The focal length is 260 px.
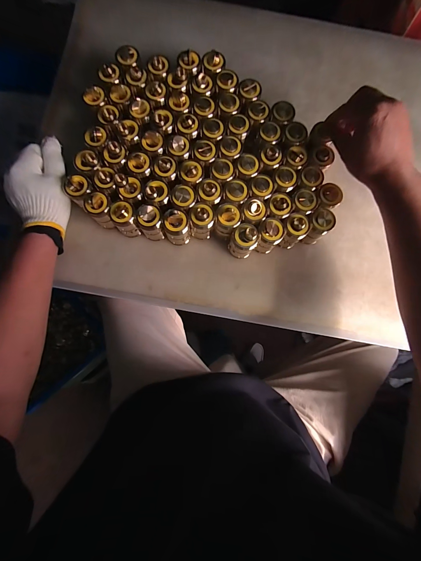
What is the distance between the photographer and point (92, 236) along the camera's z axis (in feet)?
1.373

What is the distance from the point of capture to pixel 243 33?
1.545 feet

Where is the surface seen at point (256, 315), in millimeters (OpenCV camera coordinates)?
(77, 57, 421)

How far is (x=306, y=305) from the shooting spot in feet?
1.384

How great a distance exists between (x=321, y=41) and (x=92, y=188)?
0.506m

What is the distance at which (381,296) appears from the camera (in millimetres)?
421

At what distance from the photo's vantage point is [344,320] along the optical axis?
420 mm

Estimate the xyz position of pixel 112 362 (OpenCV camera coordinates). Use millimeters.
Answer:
(-207, 174, 541)

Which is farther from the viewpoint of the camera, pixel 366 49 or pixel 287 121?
pixel 366 49

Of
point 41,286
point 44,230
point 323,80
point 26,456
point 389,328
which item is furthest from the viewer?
point 26,456

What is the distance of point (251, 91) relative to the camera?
40.2 cm

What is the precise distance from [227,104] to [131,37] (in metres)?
0.265

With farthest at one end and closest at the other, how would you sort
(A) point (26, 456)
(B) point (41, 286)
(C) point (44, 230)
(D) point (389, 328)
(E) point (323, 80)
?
(A) point (26, 456), (E) point (323, 80), (D) point (389, 328), (C) point (44, 230), (B) point (41, 286)

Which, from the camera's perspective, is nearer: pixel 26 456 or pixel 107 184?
pixel 107 184

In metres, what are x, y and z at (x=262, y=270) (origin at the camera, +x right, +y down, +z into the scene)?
(0.086, -0.016, 0.426)

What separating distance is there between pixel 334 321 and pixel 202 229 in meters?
0.262

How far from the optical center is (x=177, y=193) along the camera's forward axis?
369mm

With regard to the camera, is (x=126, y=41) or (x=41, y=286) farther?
(x=126, y=41)

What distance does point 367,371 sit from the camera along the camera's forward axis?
0.536 metres

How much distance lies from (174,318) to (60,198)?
371 mm

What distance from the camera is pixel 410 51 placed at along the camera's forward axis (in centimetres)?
49.6

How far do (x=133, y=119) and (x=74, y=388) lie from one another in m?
1.029

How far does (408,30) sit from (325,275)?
612 millimetres
